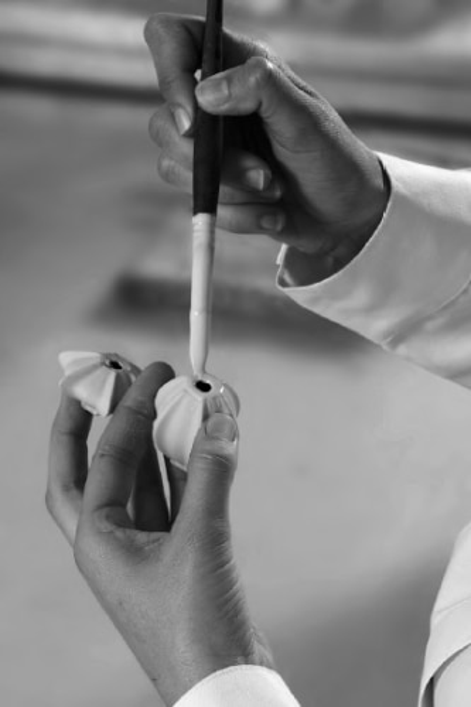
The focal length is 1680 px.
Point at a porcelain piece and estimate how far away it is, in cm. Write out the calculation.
Location: (188, 413)
Edge pixels: (157, 448), (218, 379)
Size in pixels = √((218 - 157)² + (448 - 379)²) = 92 px
Physical size ≈ 3.9 cm
Depth = focal length × physical size / size in pixels = 1680 × 3.9 / 92 = 71.2 cm
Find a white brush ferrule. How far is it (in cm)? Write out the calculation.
Location: (201, 289)
Edge pixels: (198, 375), (204, 214)
Size in pixels = √((204 - 198)² + (375 - 214)²) = 161 px
Physical size ≈ 7.1 cm
Depth = focal length × physical size / size in pixels = 1680 × 7.1 / 161 = 74.1 cm
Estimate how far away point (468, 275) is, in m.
0.87
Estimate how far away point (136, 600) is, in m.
0.67
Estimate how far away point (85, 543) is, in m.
0.69
